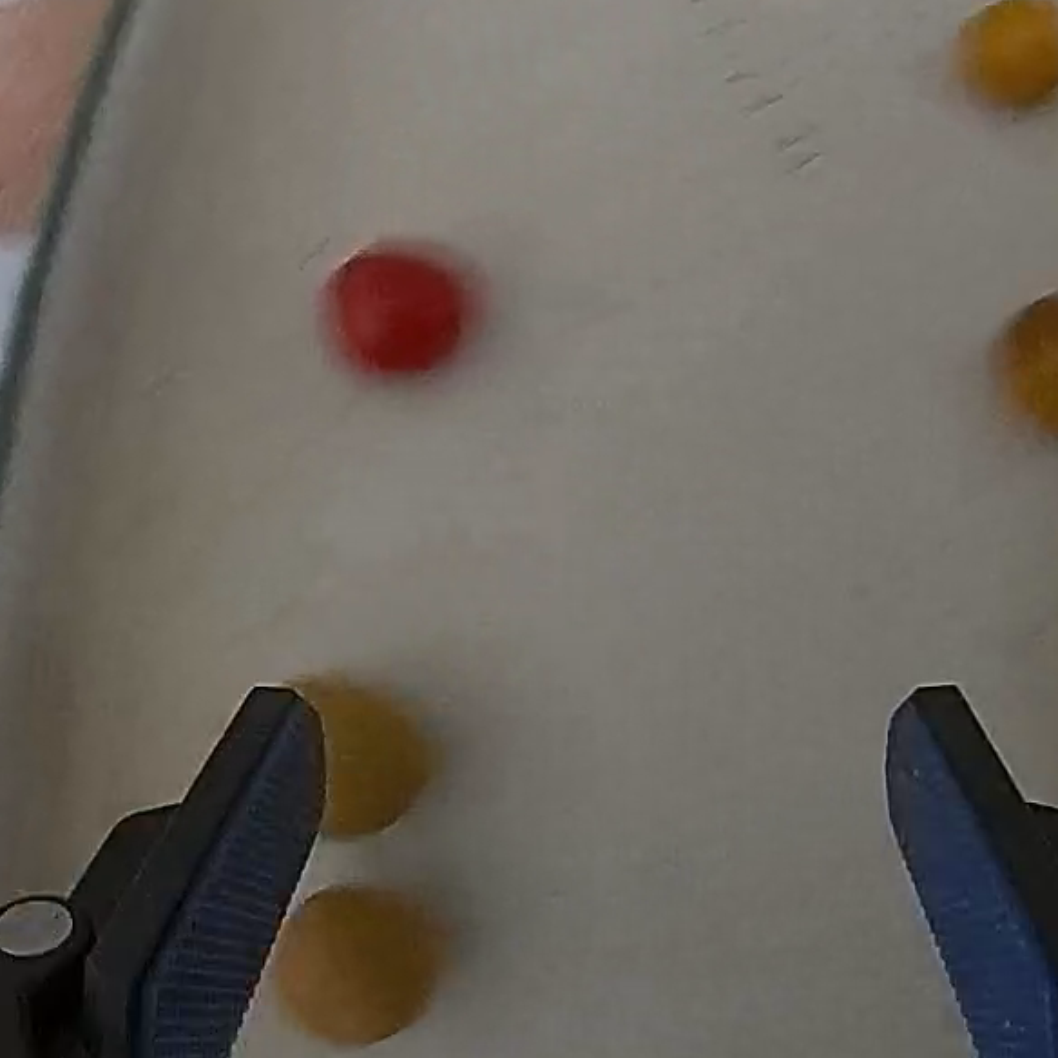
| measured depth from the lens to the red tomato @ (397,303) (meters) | 0.173 |
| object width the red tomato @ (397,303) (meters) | 0.023 |
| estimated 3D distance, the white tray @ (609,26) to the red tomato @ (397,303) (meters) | 0.076 |
